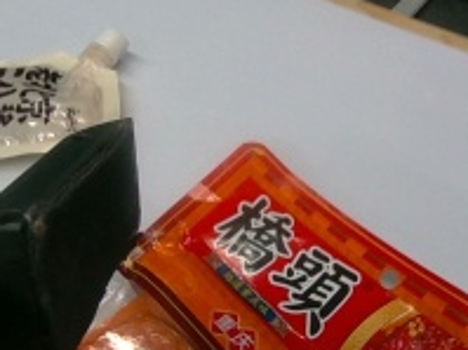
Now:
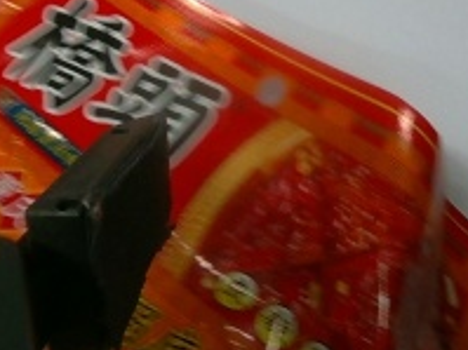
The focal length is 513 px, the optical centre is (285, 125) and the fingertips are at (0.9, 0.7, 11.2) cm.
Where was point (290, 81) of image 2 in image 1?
[401, 274]
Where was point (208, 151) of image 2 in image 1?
[350, 314]
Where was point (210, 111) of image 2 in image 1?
[350, 288]
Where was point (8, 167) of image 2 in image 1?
[228, 310]
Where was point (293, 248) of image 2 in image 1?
out of view
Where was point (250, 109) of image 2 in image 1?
[376, 289]
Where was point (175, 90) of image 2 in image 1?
[326, 270]
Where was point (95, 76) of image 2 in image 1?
[273, 254]
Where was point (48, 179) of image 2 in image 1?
[252, 321]
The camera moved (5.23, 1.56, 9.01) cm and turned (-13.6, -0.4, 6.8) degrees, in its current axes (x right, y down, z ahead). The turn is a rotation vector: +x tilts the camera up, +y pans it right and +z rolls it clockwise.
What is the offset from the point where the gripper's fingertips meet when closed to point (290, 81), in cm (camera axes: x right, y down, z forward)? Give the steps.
Same point in image 1: (401, 274)
Lens distortion: small
With the camera's turn undone = (401, 274) rotated by (13.6, 0.4, -6.8) degrees = (410, 134)
Parallax in x = 410 - 290 = 120 px
Pixels from centre = 410 - 285 = 125 px
Depth = (focal length * move right - pixels from centre * move ahead) / parallax = (513 * 5.23 - 125 * 9.01) / 120 = (2682.99 - 1126.25) / 120 = 1556.74 / 120 = 13.0 cm
Right of the camera = (x - centre x) * depth / focal length = (290 - 285) * 13.0 / 513 = 0.1 cm
Down from the camera = (y - centre y) * depth / focal length = (81 - 125) * 13.0 / 513 = -1.1 cm
Offset = (right, down, depth) - fingertips = (0.1, -1.1, 13.0) - (0.9, 0.7, 11.2) = (-0.8, -1.8, 1.8) cm
Between the fingers? no
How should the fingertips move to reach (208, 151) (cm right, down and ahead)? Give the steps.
Same point in image 1: (350, 314)
Lens distortion: small
With the camera's turn undone = (350, 314) rotated by (13.6, 0.4, -6.8) degrees = (364, 176)
Parallax in x = 364 - 208 = 156 px
Pixels from centre = 364 - 285 = 79 px
Depth = (focal length * move right - pixels from centre * move ahead) / parallax = (513 * 5.23 - 79 * 9.01) / 156 = (2682.99 - 711.79) / 156 = 1971.2 / 156 = 12.6 cm
Right of the camera = (x - centre x) * depth / focal length = (208 - 285) * 12.6 / 513 = -1.9 cm
Down from the camera = (y - centre y) * depth / focal length = (151 - 125) * 12.6 / 513 = 0.6 cm
Offset = (right, down, depth) - fingertips = (-1.9, 0.6, 12.6) - (0.9, 0.7, 11.2) = (-2.8, -0.1, 1.4) cm
Between the fingers? maybe
